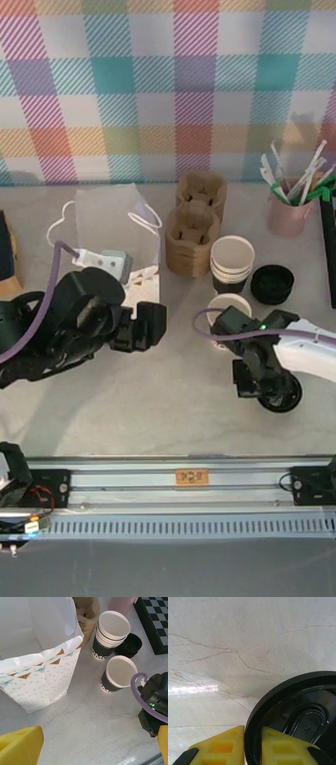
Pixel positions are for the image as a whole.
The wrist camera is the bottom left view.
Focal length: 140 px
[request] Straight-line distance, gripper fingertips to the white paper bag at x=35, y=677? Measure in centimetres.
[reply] 14.4 centimetres, roughly.
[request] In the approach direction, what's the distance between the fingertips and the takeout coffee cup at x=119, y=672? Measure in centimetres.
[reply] Approximately 28.0 centimetres.
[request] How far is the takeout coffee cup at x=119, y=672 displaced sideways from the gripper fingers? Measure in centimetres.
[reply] Something like 5.3 centimetres right.
